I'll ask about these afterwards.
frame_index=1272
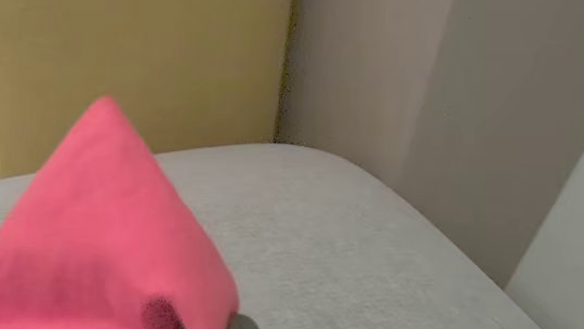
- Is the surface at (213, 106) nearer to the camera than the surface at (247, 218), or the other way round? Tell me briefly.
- The surface at (247, 218) is closer to the camera.
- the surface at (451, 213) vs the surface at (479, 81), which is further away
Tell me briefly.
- It would be the surface at (451, 213).
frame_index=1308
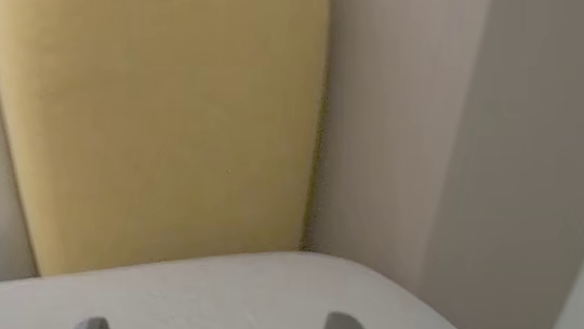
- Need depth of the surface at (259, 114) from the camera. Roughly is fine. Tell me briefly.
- The depth is 55 centimeters.
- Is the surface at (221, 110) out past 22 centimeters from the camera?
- Yes
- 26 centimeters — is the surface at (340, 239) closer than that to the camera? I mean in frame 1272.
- No
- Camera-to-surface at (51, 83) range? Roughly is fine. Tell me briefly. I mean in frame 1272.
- The depth is 44 centimeters.
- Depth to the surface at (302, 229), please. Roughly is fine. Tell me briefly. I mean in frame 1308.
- Around 64 centimeters.
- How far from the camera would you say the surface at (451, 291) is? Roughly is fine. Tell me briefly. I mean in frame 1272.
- 31 centimeters.
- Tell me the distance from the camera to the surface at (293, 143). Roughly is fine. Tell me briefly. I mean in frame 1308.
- It's 58 centimeters away.
